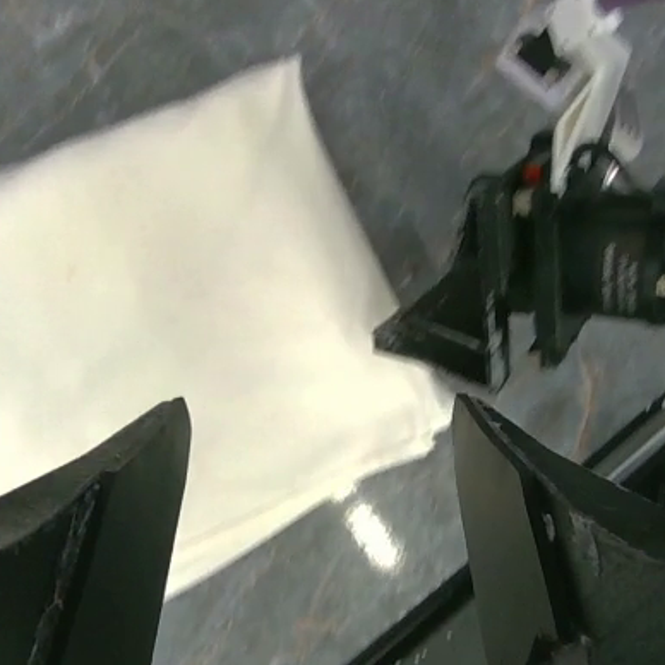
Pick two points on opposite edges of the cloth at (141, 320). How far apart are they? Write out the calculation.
Physical size ~ 24.7 cm
Edges: (62, 144), (245, 550)
Size in pixels = sqrt((245 - 62)**2 + (550 - 144)**2) = 445 px
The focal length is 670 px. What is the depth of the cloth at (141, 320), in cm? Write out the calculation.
Distance = focal length * physical size / size in pixels = 670 * 24.7 / 445 = 37.2 cm
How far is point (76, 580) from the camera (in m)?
0.08
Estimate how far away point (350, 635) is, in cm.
41.5
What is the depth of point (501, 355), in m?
0.30
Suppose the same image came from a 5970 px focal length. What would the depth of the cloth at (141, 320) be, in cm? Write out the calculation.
Distance = focal length * physical size / size in pixels = 5970 * 24.7 / 445 = 331.4 cm
